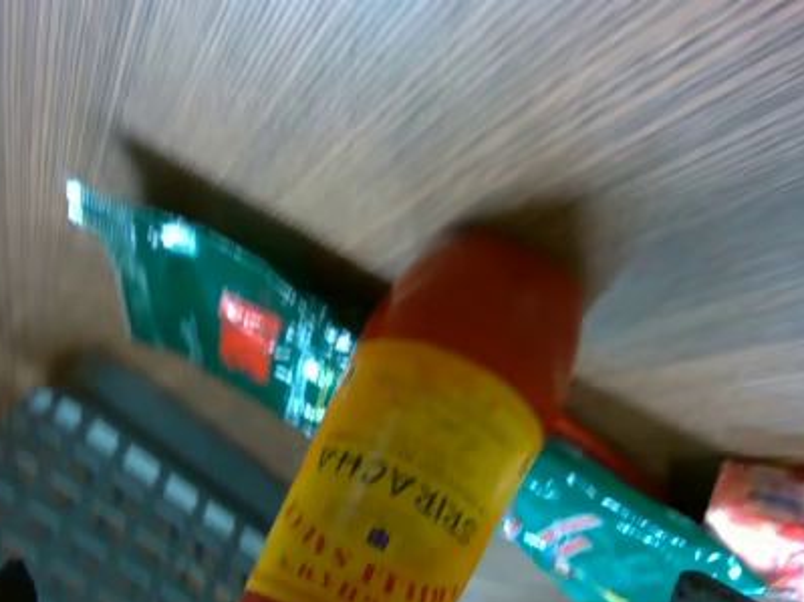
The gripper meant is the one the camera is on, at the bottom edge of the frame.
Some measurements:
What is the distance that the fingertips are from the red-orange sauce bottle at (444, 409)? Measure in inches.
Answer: Around 3.0in, I'd say.
